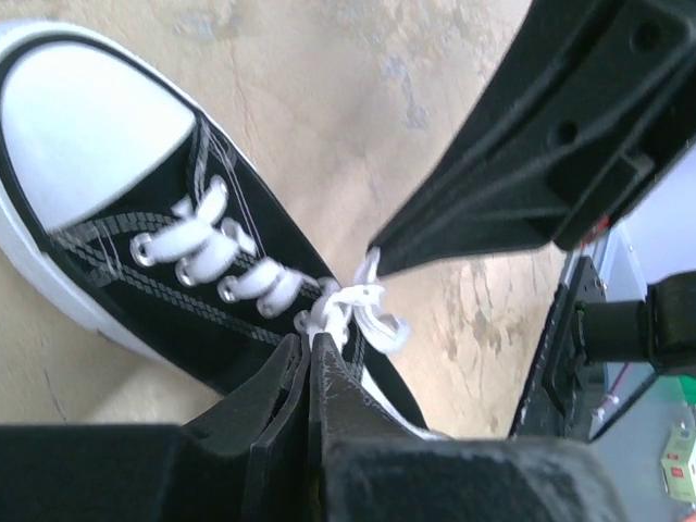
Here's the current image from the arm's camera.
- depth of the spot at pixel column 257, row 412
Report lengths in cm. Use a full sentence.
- The camera sees the spot at pixel column 257, row 412 at a depth of 8.1 cm.
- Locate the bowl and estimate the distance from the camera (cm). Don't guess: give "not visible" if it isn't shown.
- not visible
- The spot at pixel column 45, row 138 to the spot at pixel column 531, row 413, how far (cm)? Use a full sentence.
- Between the spot at pixel column 45, row 138 and the spot at pixel column 531, row 413, the distance is 40.4 cm.
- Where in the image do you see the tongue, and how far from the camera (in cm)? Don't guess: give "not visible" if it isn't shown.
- column 243, row 241, 16.9 cm
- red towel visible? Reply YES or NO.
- NO
